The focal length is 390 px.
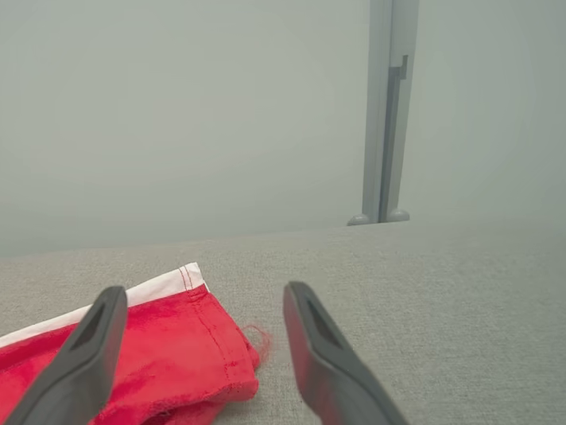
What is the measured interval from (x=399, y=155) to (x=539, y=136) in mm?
218

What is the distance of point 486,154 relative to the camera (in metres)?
0.744

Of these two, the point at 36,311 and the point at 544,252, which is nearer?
the point at 36,311

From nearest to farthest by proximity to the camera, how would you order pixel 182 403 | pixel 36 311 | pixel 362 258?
pixel 182 403, pixel 36 311, pixel 362 258

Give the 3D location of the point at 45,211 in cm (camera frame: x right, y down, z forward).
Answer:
(-47.1, -0.7, 71.5)

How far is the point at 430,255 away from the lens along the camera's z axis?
38.8cm

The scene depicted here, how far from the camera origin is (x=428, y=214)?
0.784 meters

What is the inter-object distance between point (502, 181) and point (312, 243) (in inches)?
19.44

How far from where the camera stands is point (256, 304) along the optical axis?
0.316 m

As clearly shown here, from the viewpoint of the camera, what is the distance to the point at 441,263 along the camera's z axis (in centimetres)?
37.4

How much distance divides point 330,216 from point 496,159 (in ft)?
0.924

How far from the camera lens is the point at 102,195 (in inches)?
28.03

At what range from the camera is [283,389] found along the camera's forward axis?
23.8 cm

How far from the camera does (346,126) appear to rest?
70.3 centimetres

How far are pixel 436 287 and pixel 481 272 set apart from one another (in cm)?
4.8

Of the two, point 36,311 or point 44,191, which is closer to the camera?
point 36,311

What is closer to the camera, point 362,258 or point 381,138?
point 362,258

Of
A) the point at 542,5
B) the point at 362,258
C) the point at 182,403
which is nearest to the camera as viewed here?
the point at 182,403

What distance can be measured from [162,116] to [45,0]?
245mm

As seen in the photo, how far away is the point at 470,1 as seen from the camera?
64.3 centimetres

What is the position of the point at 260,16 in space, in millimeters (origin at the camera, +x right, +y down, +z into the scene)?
(-37, -290, 625)

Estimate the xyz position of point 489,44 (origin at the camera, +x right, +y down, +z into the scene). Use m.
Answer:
(0.295, -0.242, 0.670)

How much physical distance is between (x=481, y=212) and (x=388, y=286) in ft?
1.709
